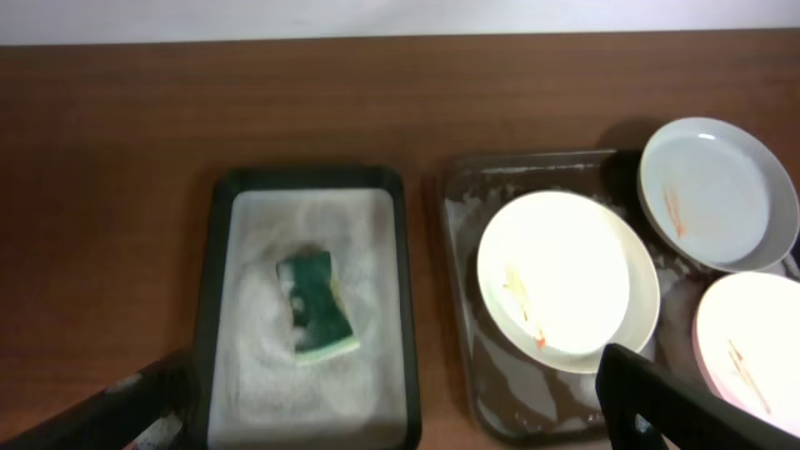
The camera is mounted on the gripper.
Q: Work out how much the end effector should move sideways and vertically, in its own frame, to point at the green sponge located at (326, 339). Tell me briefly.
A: Go 2.5 inches left and 6.8 inches down.
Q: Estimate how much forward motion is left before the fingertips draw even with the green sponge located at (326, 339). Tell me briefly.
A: About 8.0 inches along the axis.
